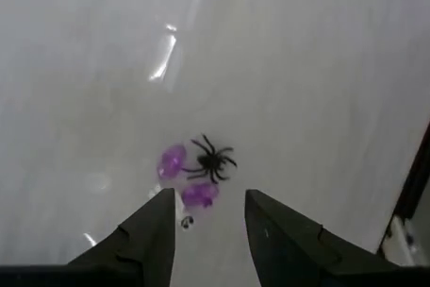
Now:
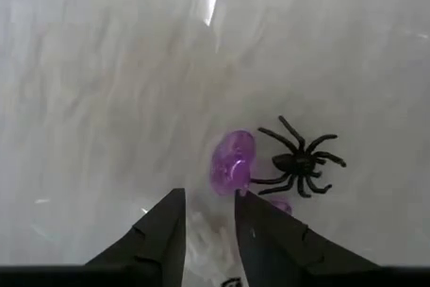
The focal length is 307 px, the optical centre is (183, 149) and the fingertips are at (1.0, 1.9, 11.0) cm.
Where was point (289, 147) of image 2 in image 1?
[206, 152]
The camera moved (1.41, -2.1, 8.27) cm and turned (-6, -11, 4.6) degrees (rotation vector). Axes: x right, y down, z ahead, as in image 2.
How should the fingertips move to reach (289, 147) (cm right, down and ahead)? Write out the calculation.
Match in image 1: (206, 152)
Lens distortion: small
Without the rotation = (206, 152) rotated by (6, 11, -4.6) degrees = (266, 115)
Disparity in y = 115 − 147 = -32 px
Pixels from centre = 115 − 149 = -34 px
Depth = (focal length × move down − pixels from centre × move ahead) / disparity = (307 × (-2.1) − (-34) × 8.27) / (-32) = (-644.7 − (-281.18)) / (-32) = -363.52 / (-32) = 11.4 cm
Right of the camera = (x − centre x) × depth / focal length = (289 − 183) × 11.4 / 307 = 3.9 cm
Down from the camera = (y − centre y) × depth / focal length = (147 − 149) × 11.4 / 307 = -0.1 cm
Offset = (right, down, depth) − fingertips = (3.9, -0.1, 11.4) − (1.0, 1.9, 11.0) = (2.9, -2.0, 0.4) cm
Would closing now pinch that exact spot? maybe
